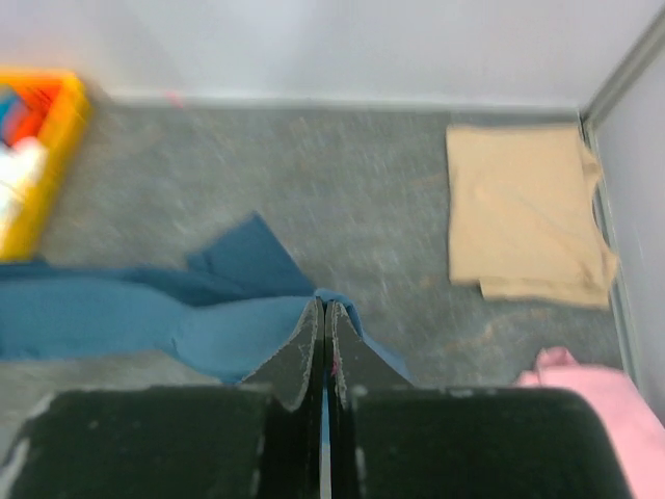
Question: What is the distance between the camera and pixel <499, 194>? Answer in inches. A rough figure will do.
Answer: Close to 25 inches.

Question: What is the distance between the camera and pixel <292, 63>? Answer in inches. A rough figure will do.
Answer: Close to 27 inches.

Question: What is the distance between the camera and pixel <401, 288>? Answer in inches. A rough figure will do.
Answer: Close to 24 inches.

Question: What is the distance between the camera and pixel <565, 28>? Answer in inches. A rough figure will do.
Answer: Close to 23 inches.

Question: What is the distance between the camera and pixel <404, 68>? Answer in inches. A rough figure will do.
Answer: Close to 27 inches.

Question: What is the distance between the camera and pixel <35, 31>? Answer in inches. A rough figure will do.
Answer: Close to 26 inches.

